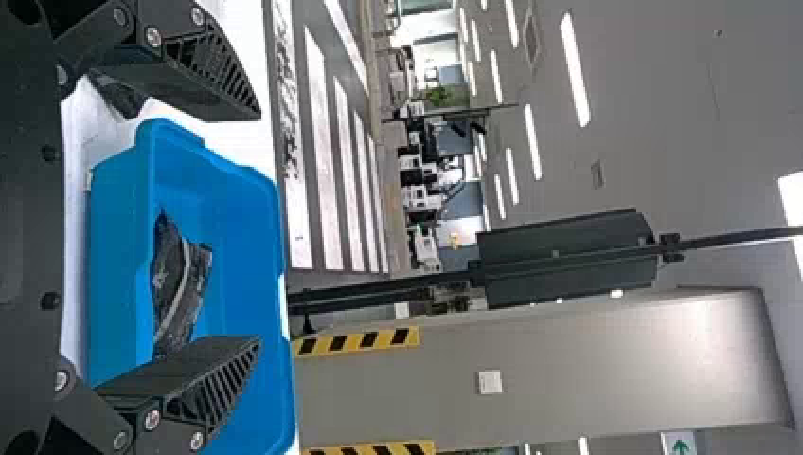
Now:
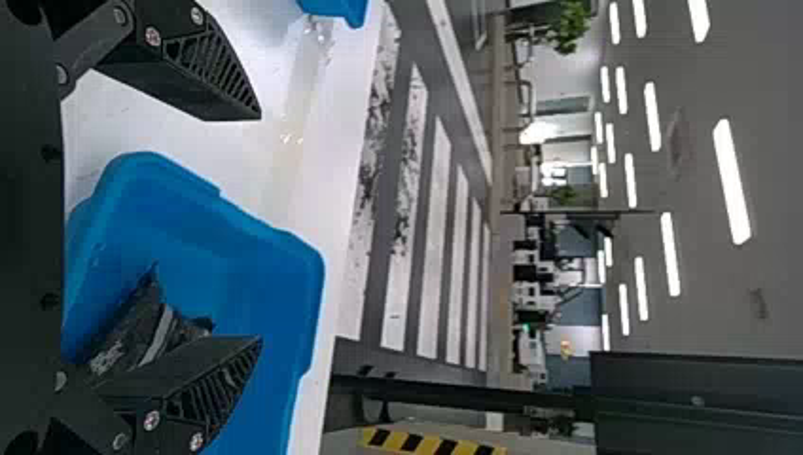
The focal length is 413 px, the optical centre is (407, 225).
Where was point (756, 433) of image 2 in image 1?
[592, 267]
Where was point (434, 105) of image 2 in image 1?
[299, 13]
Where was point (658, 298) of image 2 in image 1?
[525, 183]
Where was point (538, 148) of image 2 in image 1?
[409, 51]
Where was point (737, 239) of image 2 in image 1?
[581, 123]
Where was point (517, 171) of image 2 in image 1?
[392, 77]
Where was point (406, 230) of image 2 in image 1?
[294, 152]
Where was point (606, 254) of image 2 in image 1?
[481, 150]
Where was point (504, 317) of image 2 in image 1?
[398, 221]
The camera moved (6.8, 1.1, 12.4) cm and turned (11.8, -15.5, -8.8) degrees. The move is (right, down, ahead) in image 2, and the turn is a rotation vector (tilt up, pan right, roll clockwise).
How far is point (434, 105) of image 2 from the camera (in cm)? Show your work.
Match in image 1: (299, 13)
Lens distortion: small
Corrected for the turn = (299, 13) rotated by (-11.8, 15.5, 8.8) degrees = (441, 111)
Disparity in x = 441 - 434 = 7 px, too small to triangulate
Estimated depth: about 392.2 cm
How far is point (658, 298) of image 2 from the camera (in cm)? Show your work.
Match in image 1: (525, 183)
Lens distortion: small
Corrected for the turn = (525, 183) rotated by (-11.8, 15.5, 8.8) degrees = (659, 299)
Disparity in x = 659 - 658 = 1 px, too small to triangulate
Estimated depth: about 659.8 cm
